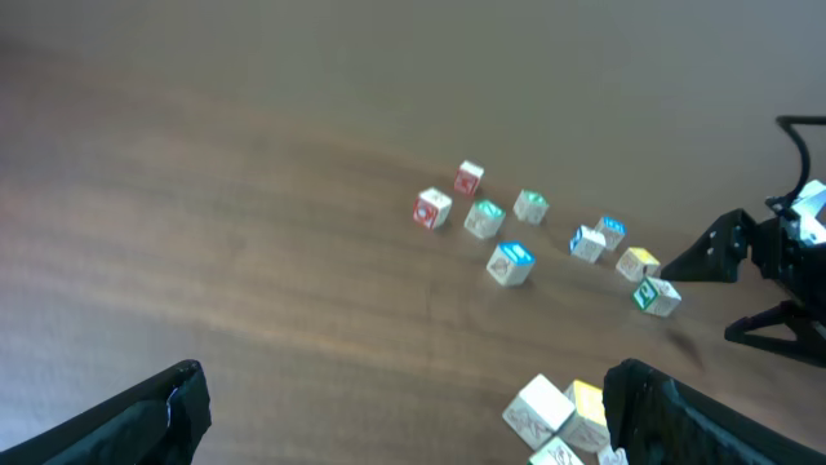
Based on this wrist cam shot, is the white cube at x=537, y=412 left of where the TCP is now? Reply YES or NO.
NO
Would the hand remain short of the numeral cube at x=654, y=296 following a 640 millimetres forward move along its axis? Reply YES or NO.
NO
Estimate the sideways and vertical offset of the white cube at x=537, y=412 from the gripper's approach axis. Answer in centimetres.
right by 7.8 centimetres, then down by 14.5 centimetres
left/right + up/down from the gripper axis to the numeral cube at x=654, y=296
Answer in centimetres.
right by 25.7 centimetres, then down by 18.4 centimetres
